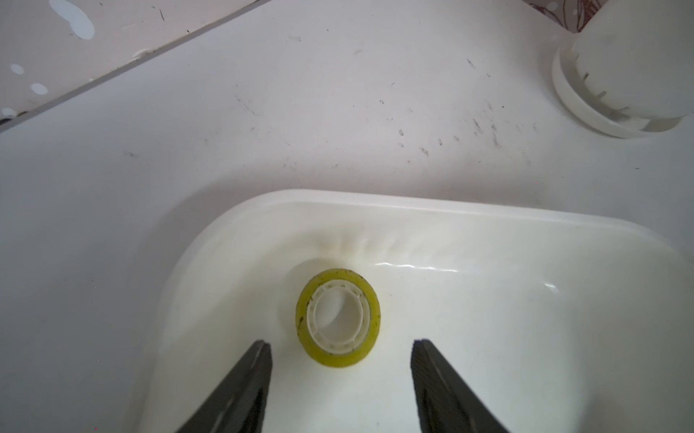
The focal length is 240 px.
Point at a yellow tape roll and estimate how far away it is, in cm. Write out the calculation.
Pixel: (338, 345)
Endpoints: (295, 317), (380, 317)
Size in pixels = 380 − 295 = 85 px
Real size ≈ 4.8 cm
Depth = focal length × real size / size in pixels = 240 × 4.8 / 85 = 13.6 cm
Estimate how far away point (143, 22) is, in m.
0.232
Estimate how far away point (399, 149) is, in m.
0.203
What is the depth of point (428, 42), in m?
0.253
